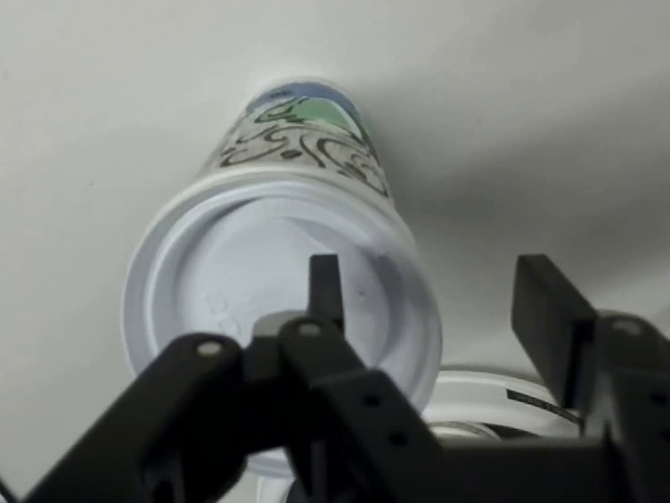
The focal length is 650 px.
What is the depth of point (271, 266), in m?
0.184
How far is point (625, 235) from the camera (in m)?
0.323
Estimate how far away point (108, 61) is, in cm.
28.7
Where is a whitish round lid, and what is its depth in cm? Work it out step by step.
Pixel: (219, 267)
Edges: (132, 261), (433, 300)
Size in pixels = sqrt((433 - 132)**2 + (300 - 261)**2) = 304 px
Actual size ~ 8.3 cm
Depth = focal length * actual size / size in pixels = 650 * 8.3 / 304 = 17.7 cm
